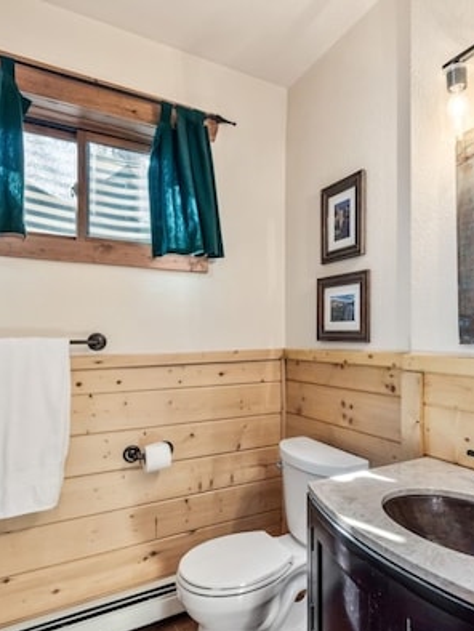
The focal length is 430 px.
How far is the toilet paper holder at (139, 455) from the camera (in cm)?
183.8
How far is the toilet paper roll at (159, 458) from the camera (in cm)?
181.4
